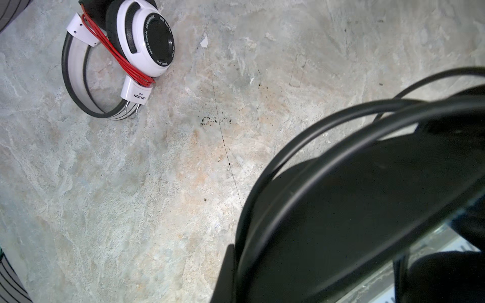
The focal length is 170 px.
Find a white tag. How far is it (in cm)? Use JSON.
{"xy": [135, 93], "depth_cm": 27.6}
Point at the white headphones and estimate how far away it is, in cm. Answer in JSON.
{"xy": [139, 32], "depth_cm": 23.5}
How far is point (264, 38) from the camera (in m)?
0.31
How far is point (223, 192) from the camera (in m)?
0.31
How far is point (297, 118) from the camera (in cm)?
30.0
